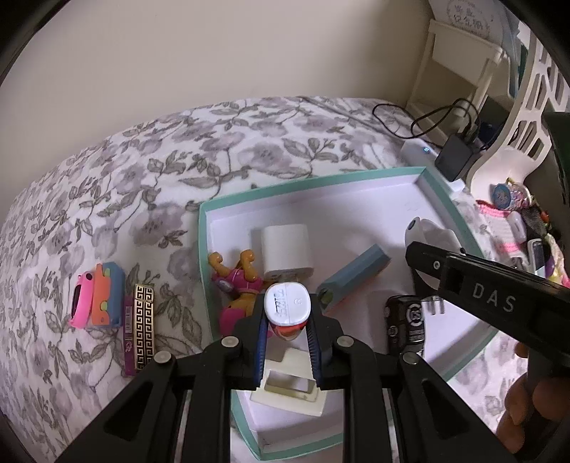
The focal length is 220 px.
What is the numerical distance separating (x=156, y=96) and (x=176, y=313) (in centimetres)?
44.0

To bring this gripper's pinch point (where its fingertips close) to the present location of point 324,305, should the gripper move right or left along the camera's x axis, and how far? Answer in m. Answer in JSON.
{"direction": "right", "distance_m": 0.030}

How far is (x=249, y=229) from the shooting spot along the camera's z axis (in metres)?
0.219

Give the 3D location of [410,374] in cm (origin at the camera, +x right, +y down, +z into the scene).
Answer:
(4.3, 4.4, 5.6)

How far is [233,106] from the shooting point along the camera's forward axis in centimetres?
35.8

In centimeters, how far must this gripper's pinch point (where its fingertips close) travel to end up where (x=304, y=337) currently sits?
5.8

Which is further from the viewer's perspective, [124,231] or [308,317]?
[124,231]

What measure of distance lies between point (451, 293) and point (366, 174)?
0.193m

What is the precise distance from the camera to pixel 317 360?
0.073 metres

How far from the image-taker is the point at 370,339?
0.548ft

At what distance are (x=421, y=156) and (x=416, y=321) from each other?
0.818 feet

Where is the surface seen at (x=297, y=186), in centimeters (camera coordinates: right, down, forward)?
(1.4, -6.0, 22.2)

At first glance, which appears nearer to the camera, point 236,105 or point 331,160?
point 331,160

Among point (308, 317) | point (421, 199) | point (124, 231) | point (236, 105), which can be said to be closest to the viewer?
point (308, 317)

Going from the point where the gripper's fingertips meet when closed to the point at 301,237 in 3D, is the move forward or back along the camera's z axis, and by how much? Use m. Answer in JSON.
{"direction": "forward", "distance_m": 0.056}

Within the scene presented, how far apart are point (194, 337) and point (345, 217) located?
0.627ft

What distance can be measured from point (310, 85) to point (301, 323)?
49.0cm

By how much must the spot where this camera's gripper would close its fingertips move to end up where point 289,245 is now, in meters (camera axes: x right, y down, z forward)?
(0.005, -0.034, 0.051)

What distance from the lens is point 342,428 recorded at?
5.08 inches

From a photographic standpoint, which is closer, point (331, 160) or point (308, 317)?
point (308, 317)

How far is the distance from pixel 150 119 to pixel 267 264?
0.440m

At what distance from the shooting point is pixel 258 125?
31.8 centimetres

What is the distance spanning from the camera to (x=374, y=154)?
28.9 centimetres

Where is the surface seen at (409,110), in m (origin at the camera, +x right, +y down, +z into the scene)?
(0.337, -0.362, 0.433)

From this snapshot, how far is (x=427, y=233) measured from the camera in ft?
0.473

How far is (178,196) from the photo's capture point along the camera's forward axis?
24.1 cm

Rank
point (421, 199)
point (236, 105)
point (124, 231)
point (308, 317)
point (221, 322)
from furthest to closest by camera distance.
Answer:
point (236, 105) → point (421, 199) → point (124, 231) → point (221, 322) → point (308, 317)
